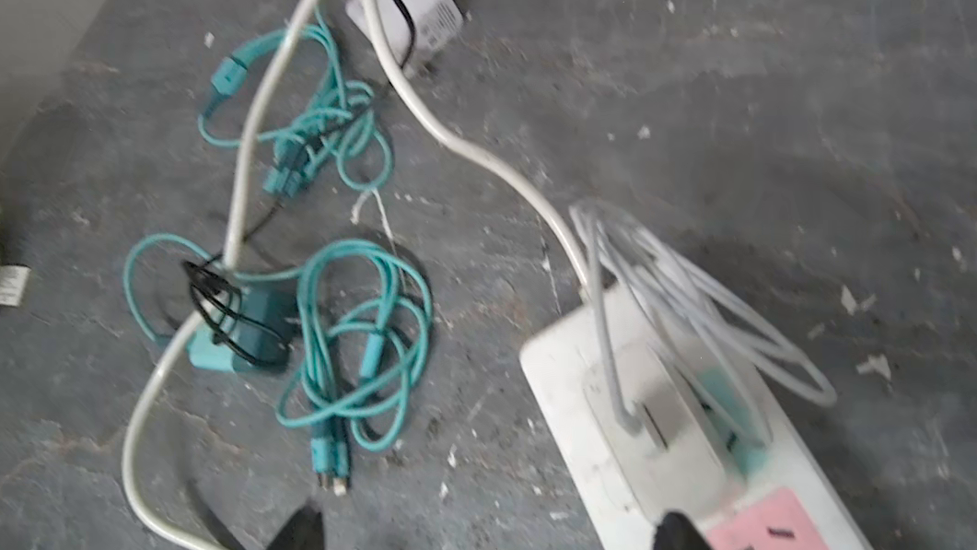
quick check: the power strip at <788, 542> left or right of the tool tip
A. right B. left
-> A.
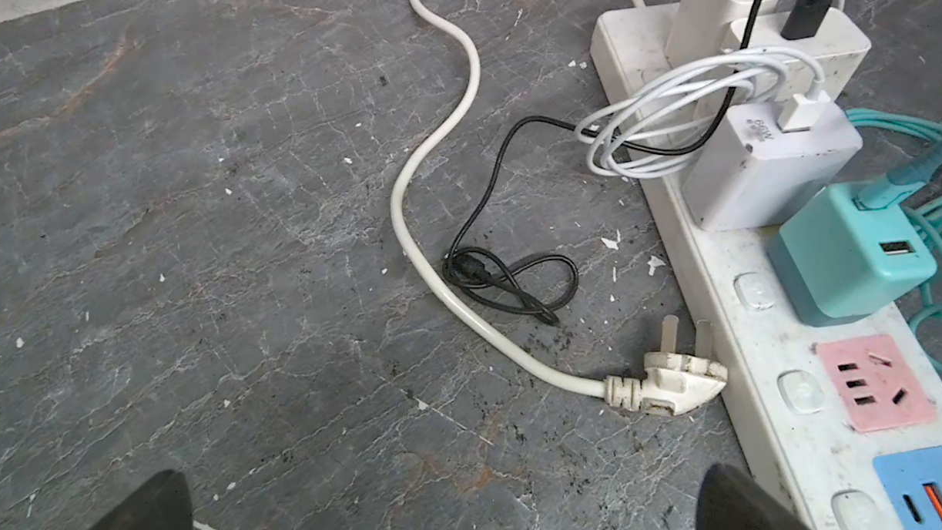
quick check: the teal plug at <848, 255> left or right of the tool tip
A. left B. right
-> B.
